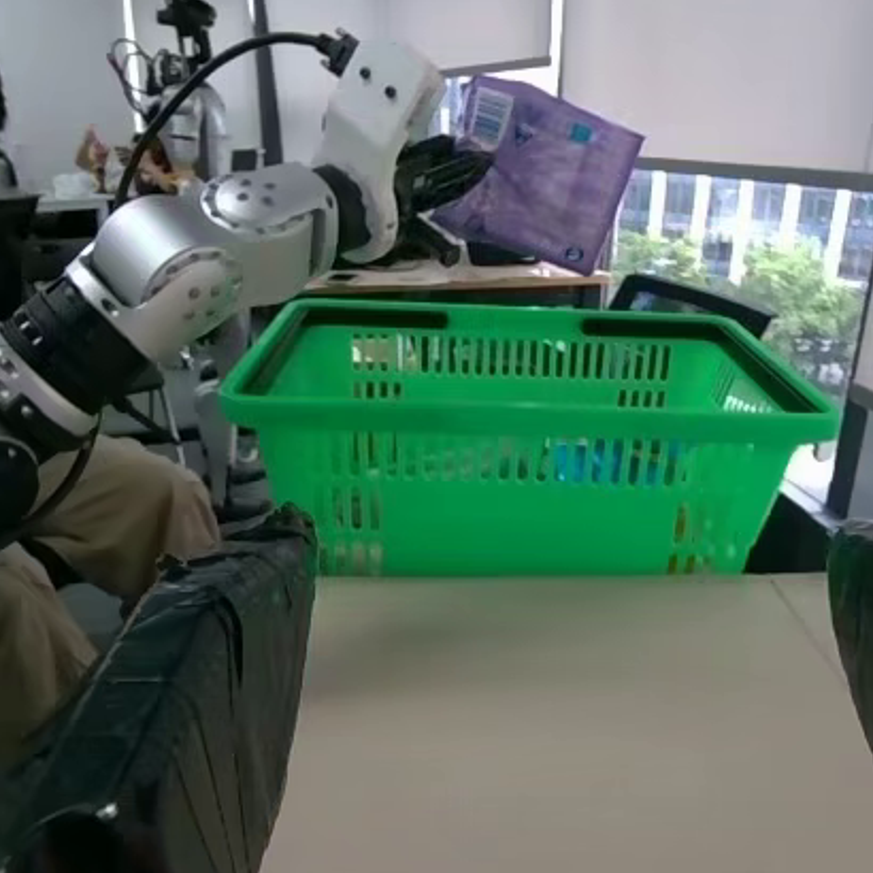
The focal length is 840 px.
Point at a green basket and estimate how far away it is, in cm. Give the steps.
Position in the image: (401, 475)
Edge pixels: (260, 437), (831, 437)
Size in the image = 831 - 260 = 571 px
Actual size ≈ 36.0 cm
Depth = focal length × actual size / size in the image = 840 × 36.0 / 571 = 53.0 cm
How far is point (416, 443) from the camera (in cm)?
53.4
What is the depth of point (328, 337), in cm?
76.3
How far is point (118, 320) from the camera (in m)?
0.359
